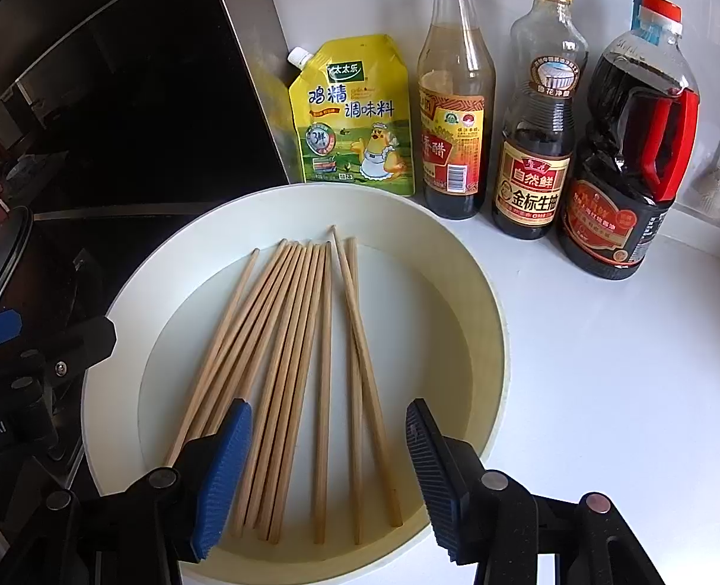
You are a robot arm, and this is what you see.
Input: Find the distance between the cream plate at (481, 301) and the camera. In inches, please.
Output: about 8.7 inches
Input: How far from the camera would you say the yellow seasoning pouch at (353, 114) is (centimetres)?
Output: about 34.7 centimetres
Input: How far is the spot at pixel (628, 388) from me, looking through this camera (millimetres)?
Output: about 233 millimetres
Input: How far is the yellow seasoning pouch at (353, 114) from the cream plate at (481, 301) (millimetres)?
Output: about 241 millimetres
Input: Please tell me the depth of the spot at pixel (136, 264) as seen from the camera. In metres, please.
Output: about 0.394 metres
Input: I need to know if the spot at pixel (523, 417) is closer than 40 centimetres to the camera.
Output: yes
